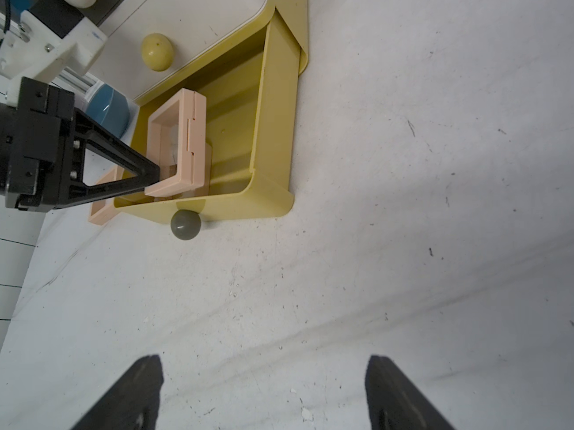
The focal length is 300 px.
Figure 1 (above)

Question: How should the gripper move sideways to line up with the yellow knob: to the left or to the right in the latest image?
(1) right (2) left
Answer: 2

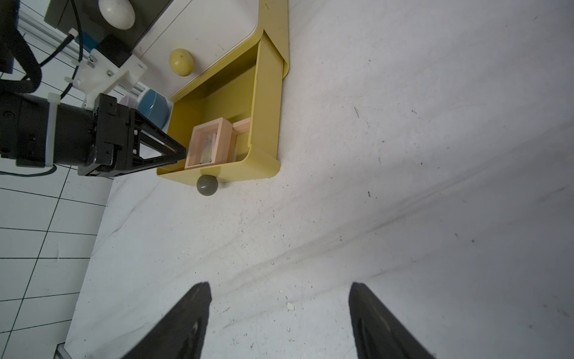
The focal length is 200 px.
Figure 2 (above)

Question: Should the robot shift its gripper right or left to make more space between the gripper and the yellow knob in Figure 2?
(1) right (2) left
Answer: 1

